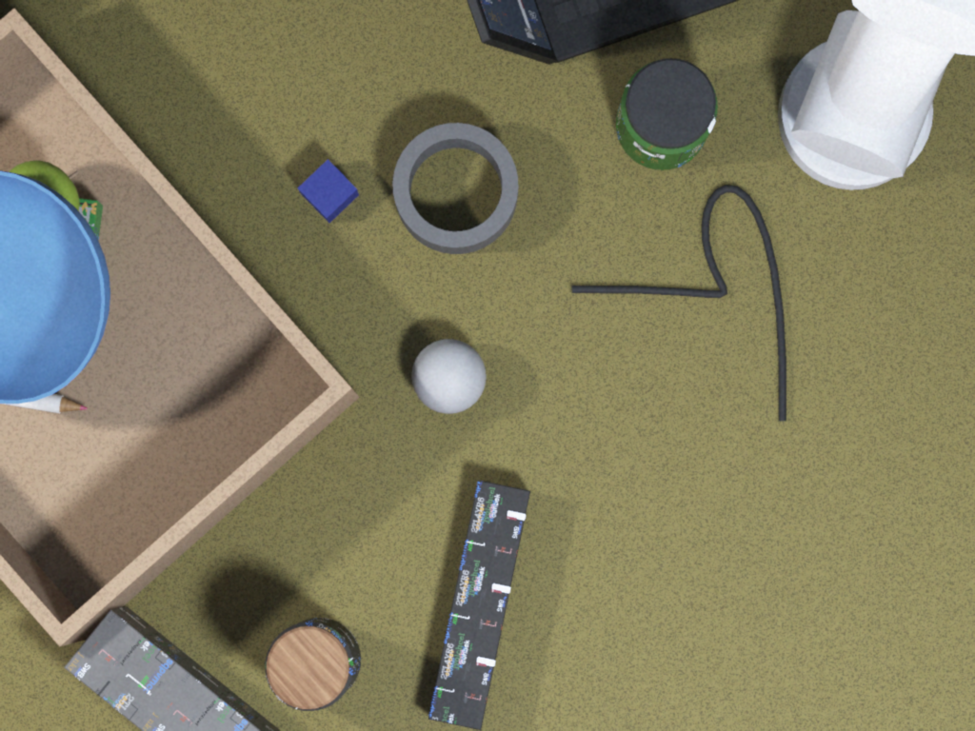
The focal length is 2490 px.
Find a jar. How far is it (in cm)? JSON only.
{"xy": [666, 113], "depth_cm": 195.9}
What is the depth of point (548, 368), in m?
2.056
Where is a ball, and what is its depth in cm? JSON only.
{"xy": [448, 376], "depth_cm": 199.5}
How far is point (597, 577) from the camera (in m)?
2.044
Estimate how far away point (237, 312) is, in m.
2.056
